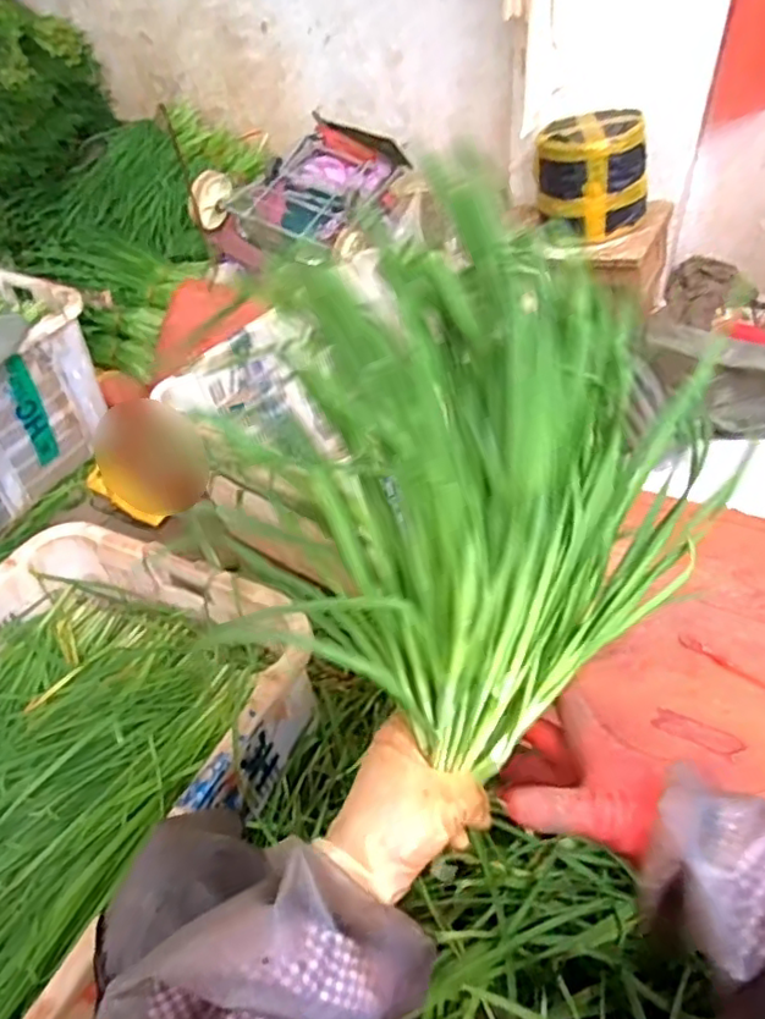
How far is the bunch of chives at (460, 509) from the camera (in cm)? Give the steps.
Edges: (269, 267), (639, 621)
Physical size ≈ 36.0 cm
Size in pixels = √((639 - 269)² + (621 - 267)²) = 512 px
Focal length ≈ 710 px
Distance = focal length · physical size / size in pixels = 710 · 36.0 / 512 = 49.9 cm
